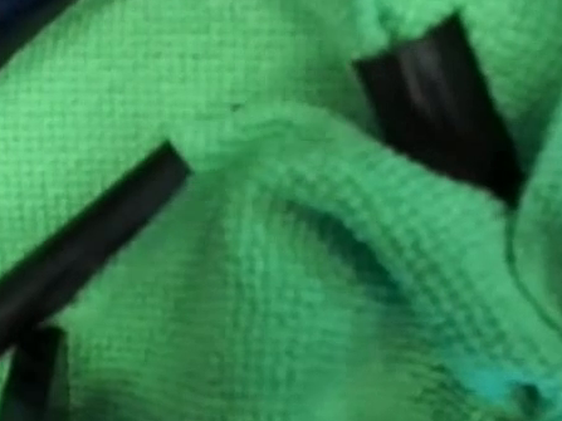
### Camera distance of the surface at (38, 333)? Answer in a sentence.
The distance from the camera to the surface at (38, 333) is 14.3cm.

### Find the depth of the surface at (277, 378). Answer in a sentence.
In camera coordinates, the surface at (277, 378) has a depth of 14.0cm.

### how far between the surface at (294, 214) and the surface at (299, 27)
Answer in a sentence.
In the real scene, the surface at (294, 214) and the surface at (299, 27) are separated by 3.0cm, point to point.

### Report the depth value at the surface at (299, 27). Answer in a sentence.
Looking through the camera, the surface at (299, 27) is about 14.7cm away.

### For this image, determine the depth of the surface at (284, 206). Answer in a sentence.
From the viewpoint of this photo, the surface at (284, 206) is 13.9cm away.

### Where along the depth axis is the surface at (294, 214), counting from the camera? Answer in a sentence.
The photo places the surface at (294, 214) at a depth of 13.9cm.

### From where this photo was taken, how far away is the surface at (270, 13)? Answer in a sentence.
The distance from the camera to the surface at (270, 13) is 14.7cm.

